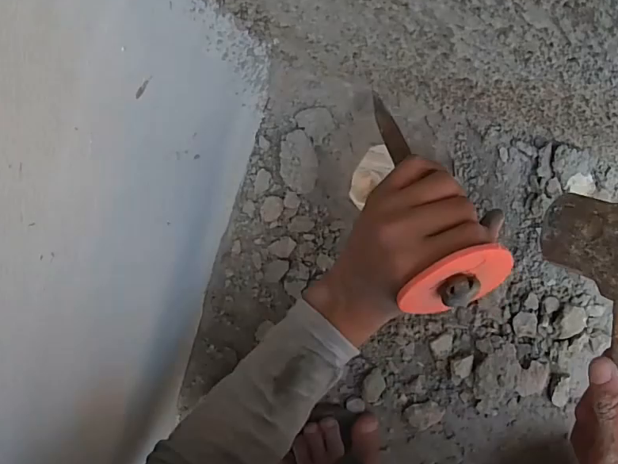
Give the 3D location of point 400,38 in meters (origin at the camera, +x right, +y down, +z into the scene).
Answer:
(0.050, -0.107, 0.251)

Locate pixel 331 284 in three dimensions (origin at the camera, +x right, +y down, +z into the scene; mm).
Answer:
(17, 38, 351)

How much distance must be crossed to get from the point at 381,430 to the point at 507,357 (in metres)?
0.154

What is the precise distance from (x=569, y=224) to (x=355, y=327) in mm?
170

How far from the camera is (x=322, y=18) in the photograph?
254mm

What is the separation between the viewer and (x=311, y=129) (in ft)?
1.432

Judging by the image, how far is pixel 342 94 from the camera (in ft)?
1.405

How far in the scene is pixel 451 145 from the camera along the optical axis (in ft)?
1.444

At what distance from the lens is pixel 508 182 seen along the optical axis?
42.5 cm

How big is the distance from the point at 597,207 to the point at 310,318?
207 millimetres

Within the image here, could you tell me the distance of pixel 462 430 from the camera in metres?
0.477

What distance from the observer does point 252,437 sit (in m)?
0.329

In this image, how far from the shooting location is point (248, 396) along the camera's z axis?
1.126 feet

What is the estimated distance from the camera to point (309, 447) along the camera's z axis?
454 millimetres

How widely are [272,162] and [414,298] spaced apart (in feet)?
0.662

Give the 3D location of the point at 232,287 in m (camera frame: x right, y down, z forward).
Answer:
(-0.074, 0.053, 0.464)
